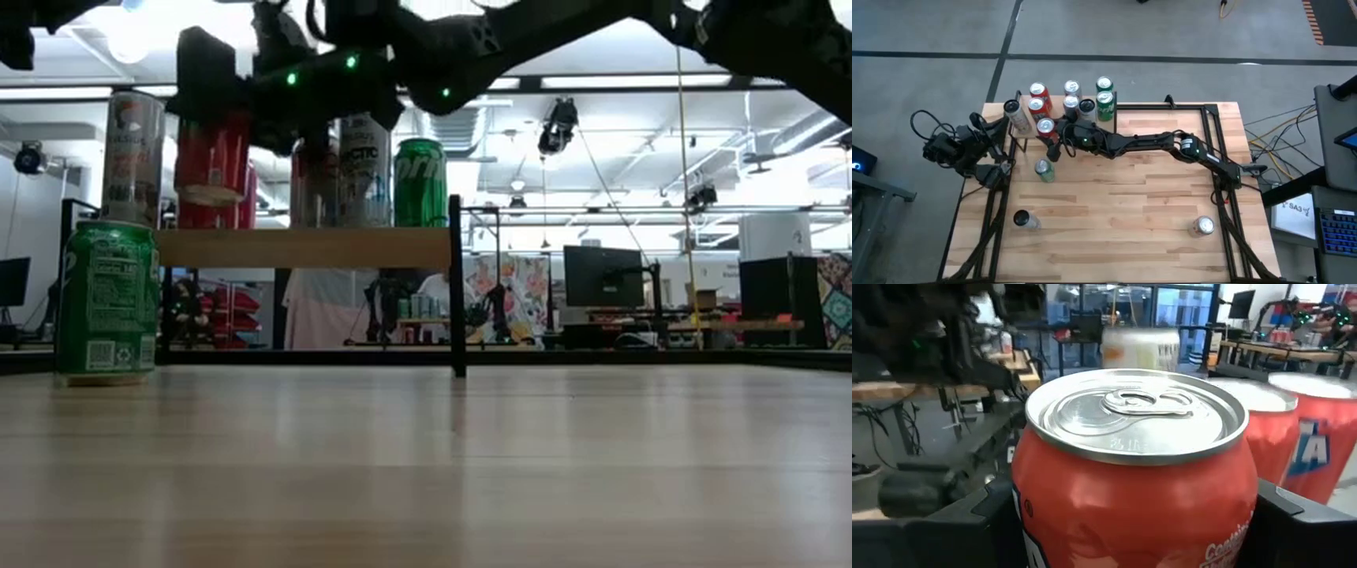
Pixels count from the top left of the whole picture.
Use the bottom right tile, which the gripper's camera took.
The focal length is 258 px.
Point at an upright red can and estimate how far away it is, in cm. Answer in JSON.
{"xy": [1137, 480], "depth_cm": 5.8}
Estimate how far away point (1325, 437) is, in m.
0.158
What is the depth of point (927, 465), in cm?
27.7
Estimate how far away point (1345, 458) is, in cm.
16.7
